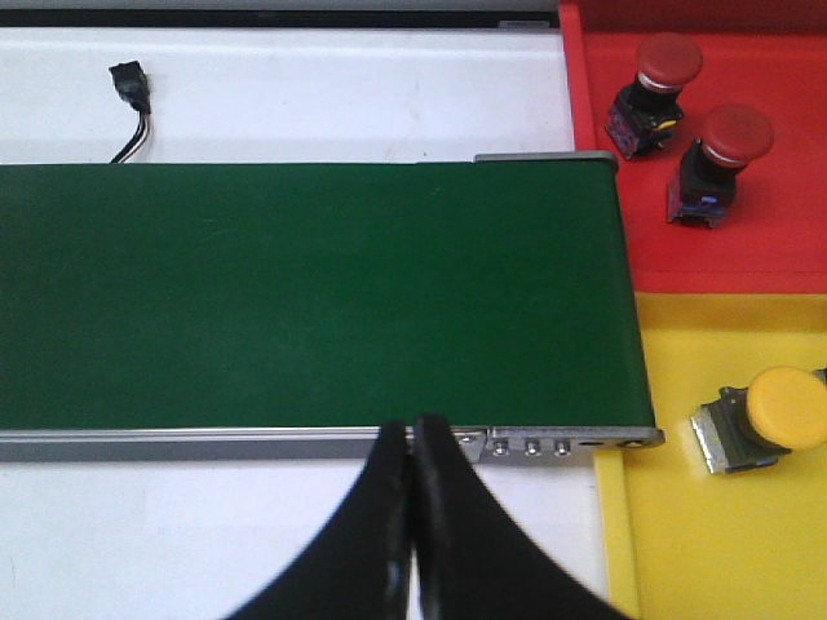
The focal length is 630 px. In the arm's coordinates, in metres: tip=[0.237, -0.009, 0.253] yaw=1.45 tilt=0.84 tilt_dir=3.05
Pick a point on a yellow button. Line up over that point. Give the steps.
Yellow button: at (785, 397)
Spot straight below the gripper: (438, 575)
Gap right in the picture ≈ 0.157 m
Gap up in the picture ≈ 0.066 m
Picture right, in the arm's axes = (cos(yaw), sin(yaw)) = (cos(1.45), sin(1.45)) = (0.121, 0.993)
Picture up, in the arm's axes = (-sin(yaw), cos(yaw)) = (-0.993, 0.121)
Move = gap right · picture right + gap up · picture up = 0.157 · (0.121, 0.993) + 0.066 · (-0.993, 0.121) = (-0.047, 0.164) m
Target = tip + move = (0.237, -0.009) + (-0.047, 0.164) = (0.190, 0.155) m
Distance to move = √((-0.047)² + 0.164²) = 0.171 m
Already lined up (within 0.02 m)? 0.171 ≥ 0.02, so no
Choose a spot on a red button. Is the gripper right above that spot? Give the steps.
Red button: at (669, 58)
Spot straight below the gripper: (438, 575)
Gap right in the picture ≈ 0.144 m
Gap up in the picture ≈ 0.267 m
Picture right, in the arm's axes = (cos(yaw), sin(yaw)) = (cos(1.45), sin(1.45)) = (0.121, 0.993)
Picture up, in the arm's axes = (-sin(yaw), cos(yaw)) = (-0.993, 0.121)
Move = gap right · picture right + gap up · picture up = 0.144 · (0.121, 0.993) + 0.267 · (-0.993, 0.121) = (-0.248, 0.175) m
Target = tip + move = (0.237, -0.009) + (-0.248, 0.175) = (-0.011, 0.166) m
Distance to move = √((-0.248)² + 0.175²) = 0.304 m
Lined up (within 0.02 m)? 0.304 ≥ 0.02, so no
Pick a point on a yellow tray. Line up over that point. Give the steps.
Yellow tray: at (702, 545)
Spot straight below the gripper: (438, 575)
Gap right in the picture ≈ 0.136 m
Gap up in the picture ≈ 0.013 m
Picture right, in the arm's axes = (cos(yaw), sin(yaw)) = (cos(1.45), sin(1.45)) = (0.121, 0.993)
Picture up, in the arm's axes = (-sin(yaw), cos(yaw)) = (-0.993, 0.121)
Move = gap right · picture right + gap up · picture up = 0.136 · (0.121, 0.993) + 0.013 · (-0.993, 0.121) = (0.004, 0.137) m
Target = tip + move = (0.237, -0.009) + (0.004, 0.137) = (0.241, 0.128) m
Distance to move = √(0.004² + 0.137²) = 0.137 m
Already lined up (within 0.02 m)? 0.137 ≥ 0.02, so no
